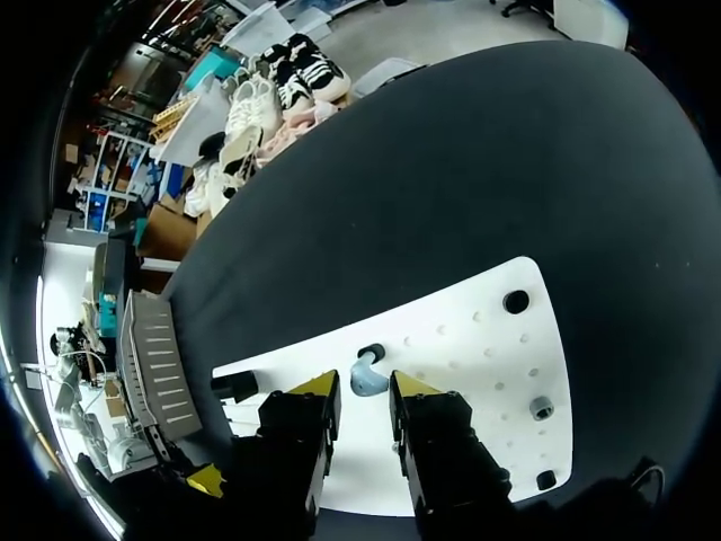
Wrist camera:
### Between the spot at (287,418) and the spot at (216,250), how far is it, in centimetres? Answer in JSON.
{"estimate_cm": 22.9}

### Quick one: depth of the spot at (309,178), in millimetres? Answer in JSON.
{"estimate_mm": 173}

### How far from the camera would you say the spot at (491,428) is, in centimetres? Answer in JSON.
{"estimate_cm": 10.0}

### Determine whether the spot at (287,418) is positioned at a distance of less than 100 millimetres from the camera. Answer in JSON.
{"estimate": true}

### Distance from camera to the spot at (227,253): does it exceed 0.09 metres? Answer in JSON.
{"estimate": true}

